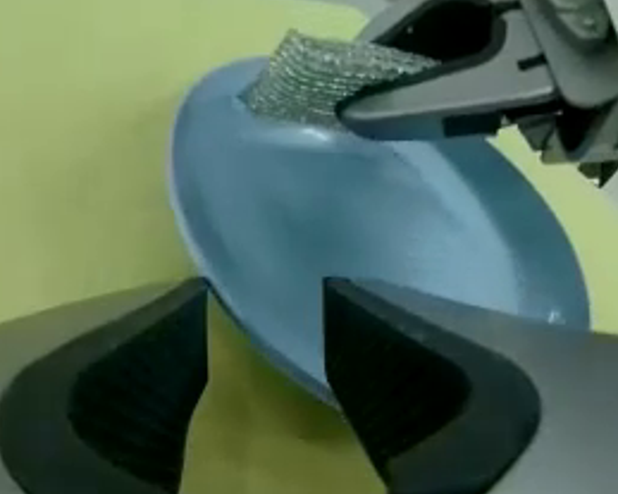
Q: How much distance separates the camera from the plate seen at (416, 218) in inches? Just the number.
A: 9.1
Q: how far is the plate seen at (416, 218) from the point at (366, 409) in real life
I need it in inches. Just the number.
A: 6.0
Q: Which is closer to where the photo was taken from, the point at (287, 392) or the point at (151, 175)?
A: point at (287, 392)
Q: Let me know the depth of the point at (297, 218). I need it in inches. Just the number.
A: 7.4
Q: What's the difference between how far the point at (576, 204) is and how far the point at (48, 165) is from the camera in inches? Just the number.
A: 9.9
Q: Depth difference? the point at (378, 68) vs. the point at (366, 409). I need it in inches. Just the number.
A: 2.2
Q: Next, the distance between the point at (297, 218) and the point at (48, 165). I need it in inches. Just the number.
A: 5.0
